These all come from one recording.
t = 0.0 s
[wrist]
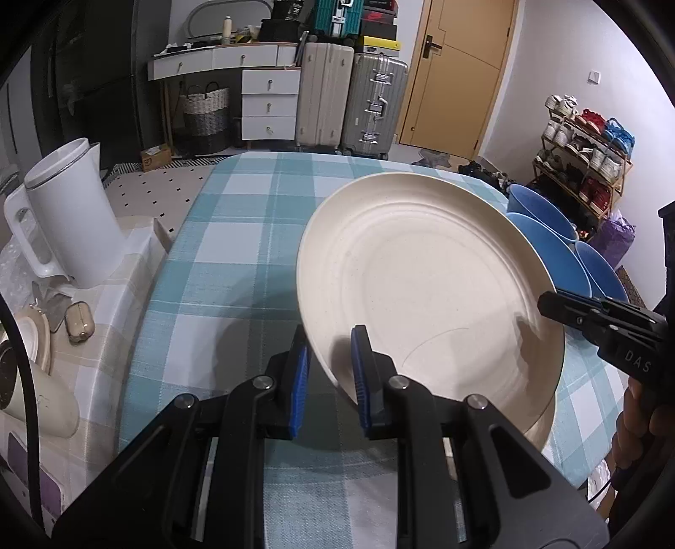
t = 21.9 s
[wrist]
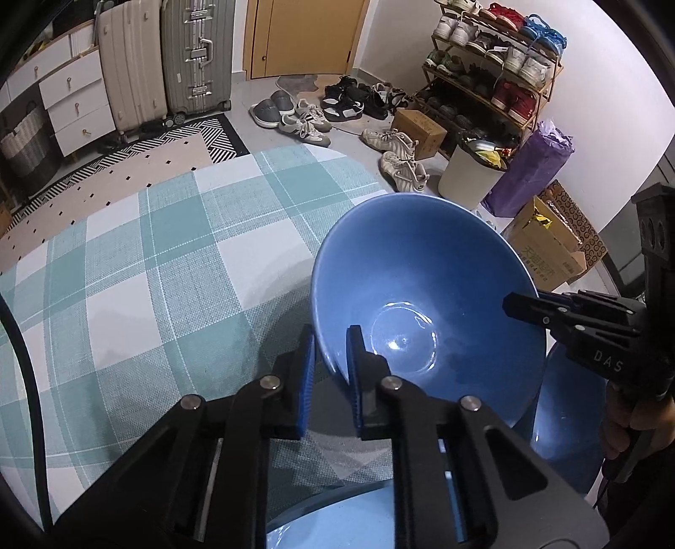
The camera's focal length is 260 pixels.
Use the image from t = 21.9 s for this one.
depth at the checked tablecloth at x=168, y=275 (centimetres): 23
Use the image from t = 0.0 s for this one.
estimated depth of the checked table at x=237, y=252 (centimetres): 33
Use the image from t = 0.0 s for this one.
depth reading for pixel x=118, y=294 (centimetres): 35
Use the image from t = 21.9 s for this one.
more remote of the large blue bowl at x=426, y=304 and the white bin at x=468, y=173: white bin
